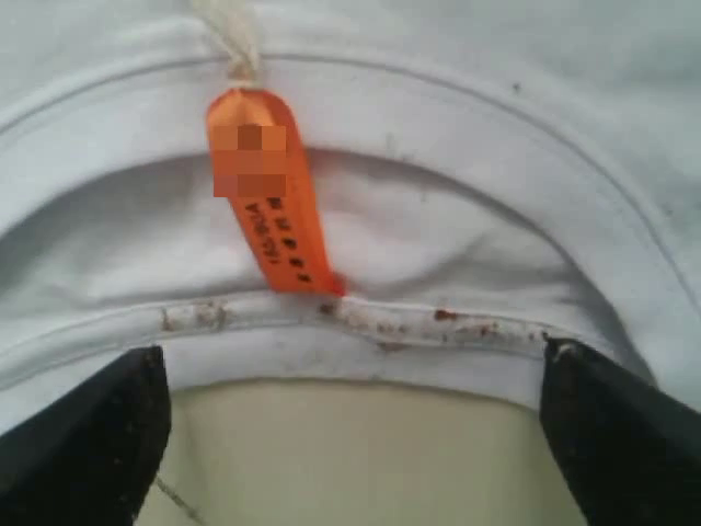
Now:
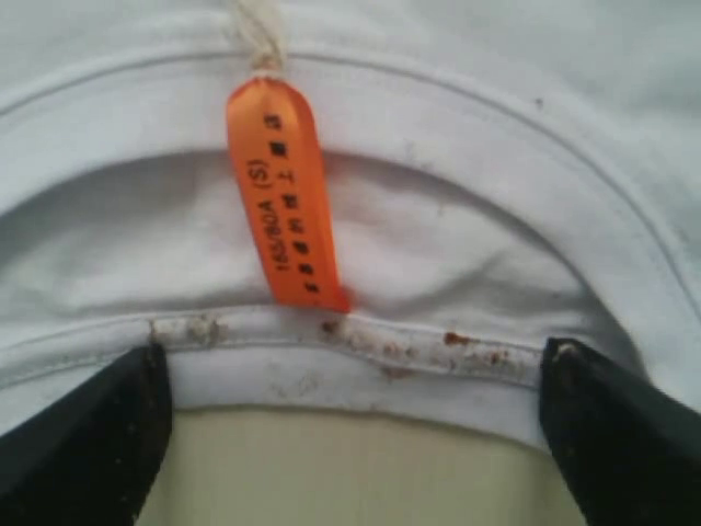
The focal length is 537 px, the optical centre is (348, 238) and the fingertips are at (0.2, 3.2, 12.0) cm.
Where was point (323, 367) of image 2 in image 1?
[324, 344]
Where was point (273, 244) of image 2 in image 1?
[263, 242]
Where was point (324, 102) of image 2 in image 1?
[304, 100]
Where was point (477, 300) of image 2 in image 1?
[465, 279]
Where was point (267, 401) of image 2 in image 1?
[276, 374]
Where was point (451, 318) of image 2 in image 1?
[441, 296]
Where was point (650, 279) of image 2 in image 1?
[632, 251]
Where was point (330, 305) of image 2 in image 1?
[324, 290]
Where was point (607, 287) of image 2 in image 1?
[589, 262]
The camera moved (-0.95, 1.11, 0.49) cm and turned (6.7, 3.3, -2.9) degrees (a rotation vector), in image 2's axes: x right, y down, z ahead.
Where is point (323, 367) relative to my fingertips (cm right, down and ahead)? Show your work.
Match in image 1: (324, 344)
Lens distortion: small
With the camera's turn undone = (324, 344) rotated by (-6.7, -3.3, 2.9) degrees = (284, 410)
Parallax in y = 410 - 367 = 43 px
Pixels from centre = 410 - 238 = 172 px
Depth = (focal length * move down - pixels from centre * move ahead) / parallax = (537 * 1.11 - 172 * 0.49) / 43 = (596.07 - 84.28) / 43 = 511.79 / 43 = 11.9 cm
Right of the camera = (x - centre x) * depth / focal length = (323 - 348) * 11.9 / 537 = -0.6 cm
Down from the camera = (y - centre y) * depth / focal length = (367 - 238) * 11.9 / 537 = 2.9 cm
From the fingertips = (right, down, depth) - fingertips = (-0.6, 2.9, 11.9) - (0.2, 3.2, 12.0) = (-0.8, -0.3, -0.1) cm
If I closed now, would that point be between the fingertips? yes
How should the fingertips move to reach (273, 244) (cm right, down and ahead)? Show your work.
Match in image 1: (263, 242)
Lens distortion: small
With the camera's turn undone = (263, 242) rotated by (-6.7, -3.3, 2.9) degrees = (228, 300)
Parallax in y = 300 - 244 = 56 px
Pixels from centre = 300 - 238 = 62 px
Depth = (focal length * move down - pixels from centre * move ahead) / parallax = (537 * 1.11 - 62 * 0.49) / 56 = (596.07 - 30.38) / 56 = 565.69 / 56 = 10.1 cm
Right of the camera = (x - centre x) * depth / focal length = (273 - 348) * 10.1 / 537 = -1.4 cm
Down from the camera = (y - centre y) * depth / focal length = (244 - 238) * 10.1 / 537 = 0.1 cm
From the fingertips = (right, down, depth) - fingertips = (-1.4, 0.1, 10.1) - (0.2, 3.2, 12.0) = (-1.6, -3.1, -1.9) cm
If I closed now, would that point be between the fingertips? no
